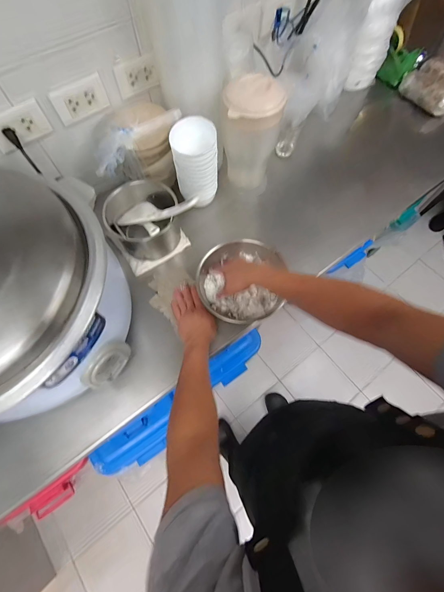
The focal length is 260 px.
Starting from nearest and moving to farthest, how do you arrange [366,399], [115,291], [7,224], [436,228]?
[7,224]
[115,291]
[366,399]
[436,228]

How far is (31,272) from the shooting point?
1.207ft

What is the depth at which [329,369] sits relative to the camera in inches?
54.42

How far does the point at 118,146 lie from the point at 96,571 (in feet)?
5.314

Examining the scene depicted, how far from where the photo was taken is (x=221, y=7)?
0.553 metres

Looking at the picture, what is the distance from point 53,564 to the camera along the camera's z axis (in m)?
1.101

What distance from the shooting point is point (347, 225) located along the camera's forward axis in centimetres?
128.0

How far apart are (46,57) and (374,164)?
3.647ft

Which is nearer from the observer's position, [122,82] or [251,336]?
[122,82]

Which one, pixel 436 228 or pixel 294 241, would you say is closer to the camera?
pixel 294 241

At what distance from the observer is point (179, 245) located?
2.319 feet

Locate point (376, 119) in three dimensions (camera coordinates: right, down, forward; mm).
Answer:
(585, -665, 1007)

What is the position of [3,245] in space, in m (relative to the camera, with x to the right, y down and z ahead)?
(-0.305, -0.070, 0.368)

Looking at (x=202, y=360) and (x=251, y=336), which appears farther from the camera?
(x=251, y=336)

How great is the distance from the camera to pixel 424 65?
0.922 m

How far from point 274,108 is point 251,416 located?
1.273m

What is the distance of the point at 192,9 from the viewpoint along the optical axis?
50.7 cm

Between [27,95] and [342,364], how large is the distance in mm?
1586

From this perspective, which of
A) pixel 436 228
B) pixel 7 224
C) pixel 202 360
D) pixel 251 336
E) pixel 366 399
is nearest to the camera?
pixel 7 224

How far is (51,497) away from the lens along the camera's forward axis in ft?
2.480

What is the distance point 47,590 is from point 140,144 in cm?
166.2

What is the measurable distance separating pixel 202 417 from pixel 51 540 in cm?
133.2

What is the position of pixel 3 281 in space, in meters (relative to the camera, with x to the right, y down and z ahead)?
(-0.292, -0.019, 0.353)
